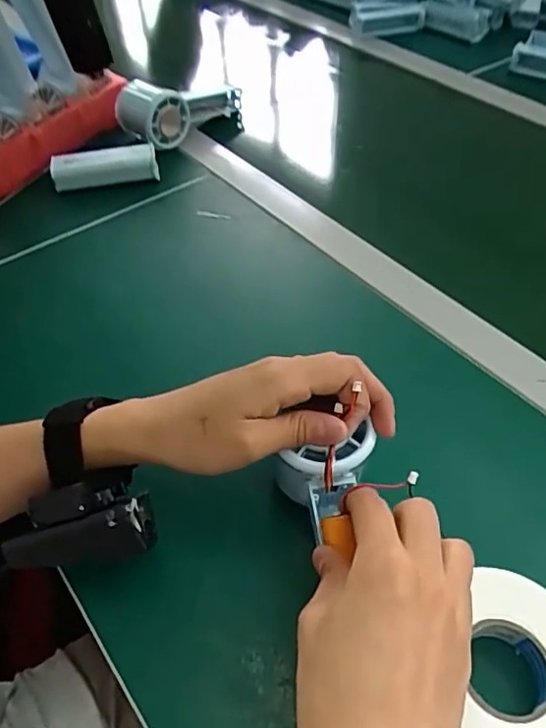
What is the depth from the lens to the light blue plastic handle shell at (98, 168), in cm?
57.4
